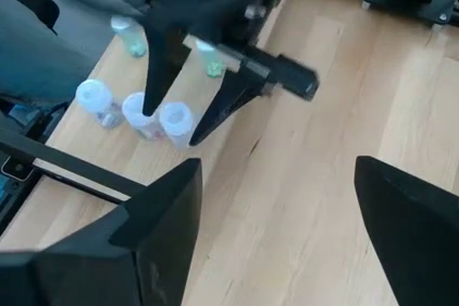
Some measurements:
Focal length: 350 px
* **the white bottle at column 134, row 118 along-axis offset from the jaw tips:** 242 mm
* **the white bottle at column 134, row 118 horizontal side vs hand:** left
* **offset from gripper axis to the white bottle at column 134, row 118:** left 135 mm, down 73 mm
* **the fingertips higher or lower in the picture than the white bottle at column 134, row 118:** lower
